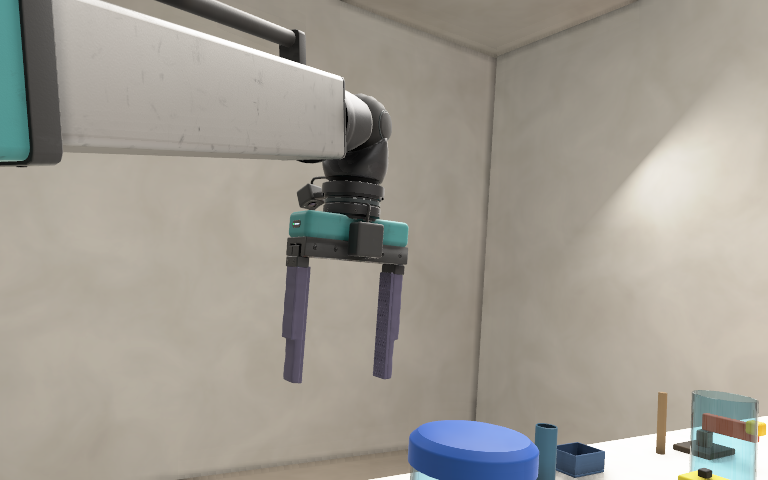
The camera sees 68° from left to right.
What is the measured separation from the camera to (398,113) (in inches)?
137.65

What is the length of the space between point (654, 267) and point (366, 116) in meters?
2.64

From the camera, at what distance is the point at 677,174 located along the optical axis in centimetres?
277.7

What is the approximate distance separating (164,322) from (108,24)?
2641 mm

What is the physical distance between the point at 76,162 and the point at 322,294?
1.38 metres

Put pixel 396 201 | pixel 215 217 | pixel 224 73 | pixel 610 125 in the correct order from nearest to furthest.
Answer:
1. pixel 224 73
2. pixel 215 217
3. pixel 610 125
4. pixel 396 201

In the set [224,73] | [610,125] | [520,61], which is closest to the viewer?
[224,73]

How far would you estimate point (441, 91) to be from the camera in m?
3.69

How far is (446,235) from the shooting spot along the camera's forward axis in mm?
3691

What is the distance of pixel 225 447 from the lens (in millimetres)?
2878

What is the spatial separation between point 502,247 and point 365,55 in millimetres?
1476

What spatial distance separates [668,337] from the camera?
2738 mm

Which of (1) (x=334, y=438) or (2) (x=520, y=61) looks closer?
(1) (x=334, y=438)

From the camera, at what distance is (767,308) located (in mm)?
2396

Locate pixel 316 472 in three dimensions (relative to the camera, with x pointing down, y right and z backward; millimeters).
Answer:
(1211, -352, -2978)

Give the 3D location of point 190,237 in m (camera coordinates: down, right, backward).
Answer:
(-0.012, -0.947, -2.798)

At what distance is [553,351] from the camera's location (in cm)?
329.4

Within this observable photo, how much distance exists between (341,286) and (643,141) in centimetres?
178.5

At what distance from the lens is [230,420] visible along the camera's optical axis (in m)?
2.89

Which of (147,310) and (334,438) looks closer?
(147,310)

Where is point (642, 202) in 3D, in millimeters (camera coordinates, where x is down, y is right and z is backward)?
(-191, 1319, -2917)

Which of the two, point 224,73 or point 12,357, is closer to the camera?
point 224,73

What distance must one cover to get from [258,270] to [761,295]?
2325mm
